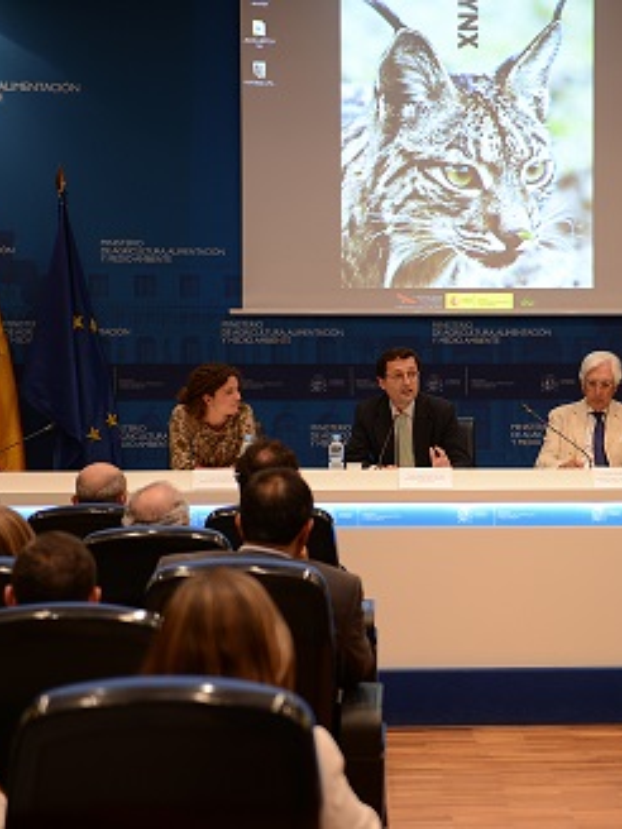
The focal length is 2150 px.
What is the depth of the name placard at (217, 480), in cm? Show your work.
Edge pixels: (192, 480), (236, 479)
Real span ≈ 16.7 cm
Apparent span = √((236 - 192)² + (480 - 479)²) = 44 px
Distance = focal length · real span / apparent span = 2150 · 16.7 / 44 = 816.0 cm
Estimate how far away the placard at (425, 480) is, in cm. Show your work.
Edge pixels: (397, 478), (453, 478)
Real span ≈ 22.8 cm
Apparent span = 453 - 397 = 56 px
Distance = focal length · real span / apparent span = 2150 · 22.8 / 56 = 875.4 cm
